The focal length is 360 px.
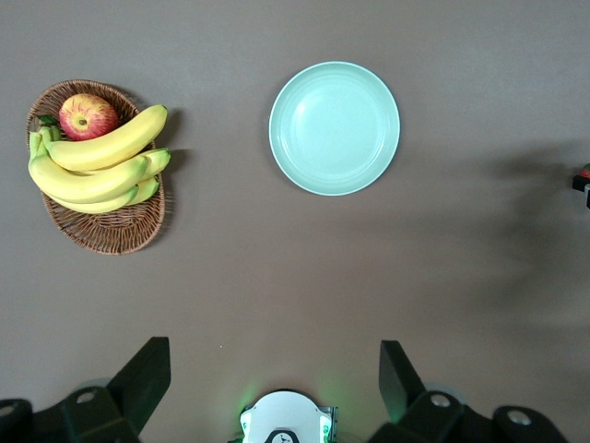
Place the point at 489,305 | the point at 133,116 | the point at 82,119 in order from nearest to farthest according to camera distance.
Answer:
1. the point at 82,119
2. the point at 133,116
3. the point at 489,305

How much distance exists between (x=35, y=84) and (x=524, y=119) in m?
0.77

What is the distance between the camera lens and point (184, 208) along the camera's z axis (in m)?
0.61

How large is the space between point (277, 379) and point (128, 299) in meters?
0.33

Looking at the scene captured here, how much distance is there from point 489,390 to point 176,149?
0.75m

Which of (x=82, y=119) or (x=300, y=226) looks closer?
(x=82, y=119)

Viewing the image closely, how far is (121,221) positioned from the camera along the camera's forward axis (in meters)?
0.62

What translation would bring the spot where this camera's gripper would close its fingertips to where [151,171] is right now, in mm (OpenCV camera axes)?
(-207, -143, 366)

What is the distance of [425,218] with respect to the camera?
60.7 cm

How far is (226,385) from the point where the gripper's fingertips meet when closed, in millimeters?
638

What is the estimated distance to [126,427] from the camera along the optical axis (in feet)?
0.28

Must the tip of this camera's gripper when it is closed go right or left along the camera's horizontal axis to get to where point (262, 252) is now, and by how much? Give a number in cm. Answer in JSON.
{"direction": "left", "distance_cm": 5.3}

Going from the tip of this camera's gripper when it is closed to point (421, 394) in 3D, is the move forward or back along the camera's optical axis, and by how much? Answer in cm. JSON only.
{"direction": "back", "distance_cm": 5.1}

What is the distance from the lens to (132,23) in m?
0.53

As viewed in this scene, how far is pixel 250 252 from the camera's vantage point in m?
0.64

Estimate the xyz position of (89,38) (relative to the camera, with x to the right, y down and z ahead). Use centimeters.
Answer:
(-31.5, -28.3, 53.6)

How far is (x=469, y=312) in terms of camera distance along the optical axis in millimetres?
660

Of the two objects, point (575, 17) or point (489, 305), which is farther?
point (489, 305)

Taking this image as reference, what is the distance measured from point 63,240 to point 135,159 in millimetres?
261

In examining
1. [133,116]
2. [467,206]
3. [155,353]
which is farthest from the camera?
[467,206]

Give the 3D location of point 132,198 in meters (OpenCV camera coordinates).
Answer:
(-0.253, -0.041, 0.544)

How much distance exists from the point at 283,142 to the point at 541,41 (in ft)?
1.33

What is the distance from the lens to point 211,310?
67.6 centimetres

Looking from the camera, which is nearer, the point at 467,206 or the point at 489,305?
the point at 467,206

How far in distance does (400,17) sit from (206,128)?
0.34 metres

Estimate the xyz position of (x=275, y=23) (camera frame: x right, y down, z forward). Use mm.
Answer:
(-34, -298, 524)

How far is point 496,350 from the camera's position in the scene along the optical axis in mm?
682
